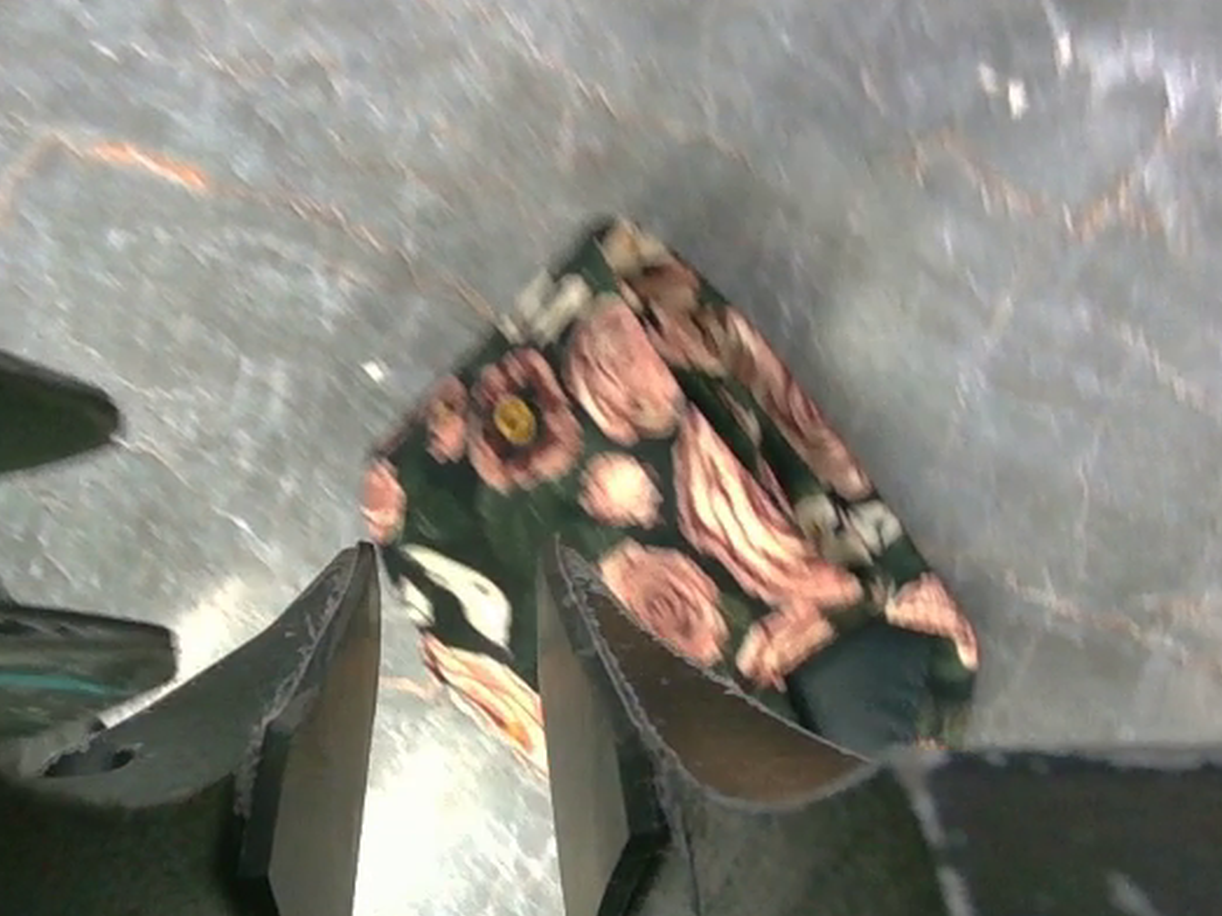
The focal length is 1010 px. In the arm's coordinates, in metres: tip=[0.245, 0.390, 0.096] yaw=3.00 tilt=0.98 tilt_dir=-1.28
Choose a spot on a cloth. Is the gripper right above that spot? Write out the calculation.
Cloth: at (620, 433)
Spot straight below the gripper: (532, 550)
Error right in the image ≈ 0.015 m
Error up in the image ≈ 0.019 m
Image right, in the arm's axes = (cos(yaw), sin(yaw)) = (cos(3.00), sin(3.00)) = (-0.990, 0.141)
Image up, in the arm's axes = (-sin(yaw), cos(yaw)) = (-0.141, -0.990)
Move = error right × image right + error up × image up = 0.015 × (-0.990, 0.141) + 0.019 × (-0.141, -0.990) = (-0.018, -0.017) m
Target = tip + move = (0.245, 0.390) + (-0.018, -0.017) = (0.227, 0.373) m
Length of the move = √((-0.018)² + (-0.017)²) = 0.025 m
Lined up (within 0.02 m)? 0.025 ≥ 0.02, so no
